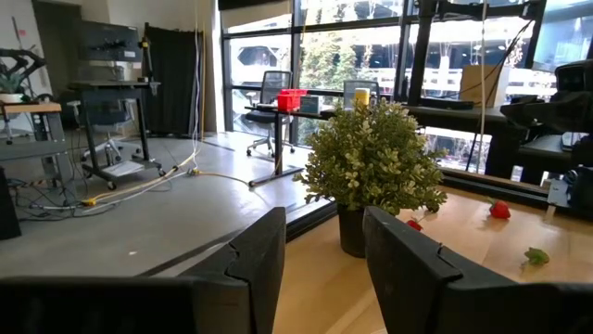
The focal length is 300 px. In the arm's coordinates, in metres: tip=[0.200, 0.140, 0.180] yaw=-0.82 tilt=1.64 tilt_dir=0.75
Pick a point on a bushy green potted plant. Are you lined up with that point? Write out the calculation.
Bushy green potted plant: pixel (371, 158)
Where the gripper would land if lowered straight down: below the image
Gap right in the image ≈ 0.076 m
Gap up in the image ≈ 0.245 m
Image right, in the arm's axes = (cos(yaw), sin(yaw)) = (cos(-0.82), sin(-0.82)) = (0.682, -0.731)
Image up, in the arm's axes = (-sin(yaw), cos(yaw)) = (0.731, 0.682)
Move = gap right × image right + gap up × image up = 0.076 × (0.682, -0.731) + 0.245 × (0.731, 0.682) = (0.231, 0.112) m
Target = tip + move = (0.200, 0.140) + (0.231, 0.112) = (0.431, 0.252) m
Length of the move = √(0.231² + 0.112²) = 0.257 m
Lined up (within 0.02 m)? 0.257 ≥ 0.02, so no
